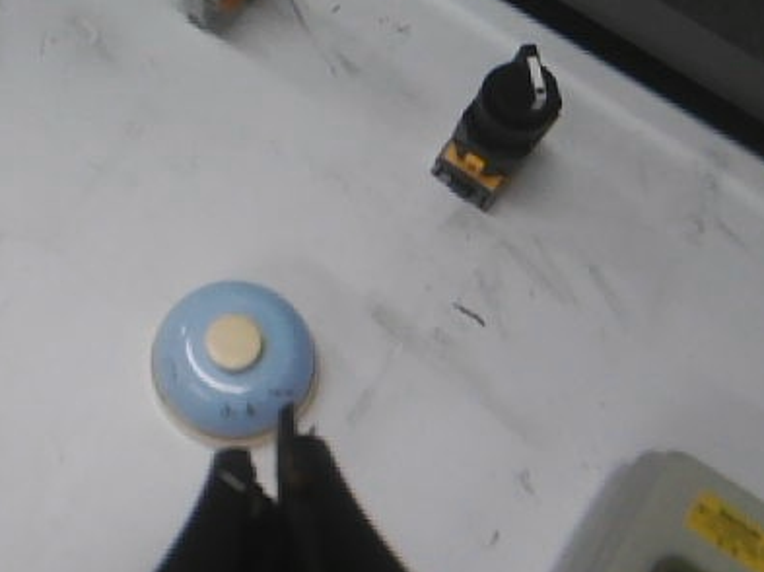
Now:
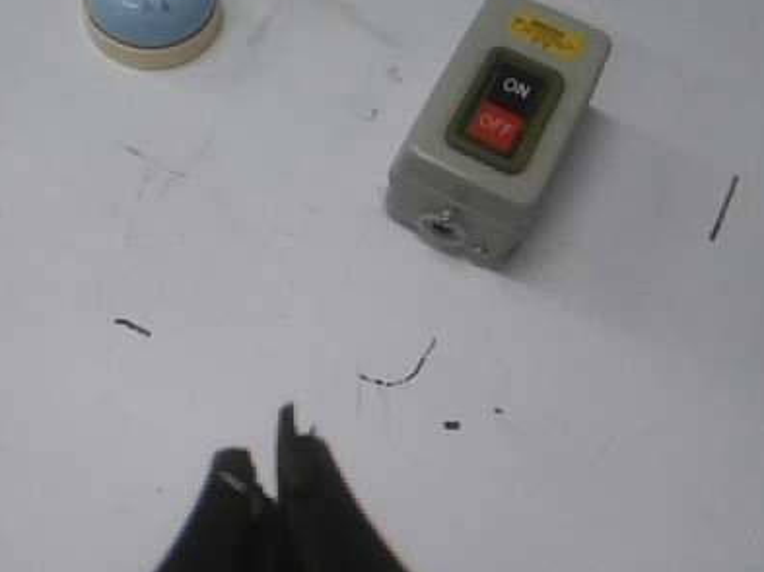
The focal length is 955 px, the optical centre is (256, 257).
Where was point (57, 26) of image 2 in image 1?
[121, 376]
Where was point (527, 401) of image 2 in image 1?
out of view
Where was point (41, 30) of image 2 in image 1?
[102, 381]
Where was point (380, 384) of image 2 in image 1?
out of view
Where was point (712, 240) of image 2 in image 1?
out of view
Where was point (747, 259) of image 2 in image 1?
out of view
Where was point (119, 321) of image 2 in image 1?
out of view
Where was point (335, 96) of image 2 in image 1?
[448, 509]
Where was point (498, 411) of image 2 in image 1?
out of view
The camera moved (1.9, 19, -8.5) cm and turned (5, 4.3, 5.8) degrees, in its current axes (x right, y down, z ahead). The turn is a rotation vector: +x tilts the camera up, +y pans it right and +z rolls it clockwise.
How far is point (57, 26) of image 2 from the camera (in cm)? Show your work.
Same point in image 1: (121, 376)
Lens distortion: small
Without the rotation = (121, 376) rotated by (-5, -4.3, -5.8) degrees = (62, 481)
Parallax in y = 481 − 26 = 455 px
Pixels from centre = 481 − 257 = 224 px
Depth = (focal length × move down − pixels from centre × move ahead) ÷ parallax = (955 × 19 − 224 × (-8.5)) ÷ 455 = (18145 − (-1904)) ÷ 455 = 20049 ÷ 455 = 44.1 cm
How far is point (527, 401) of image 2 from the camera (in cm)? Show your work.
Same point in image 1: out of view, so can't triangulate
Depth by eye ≈ 37.6 cm
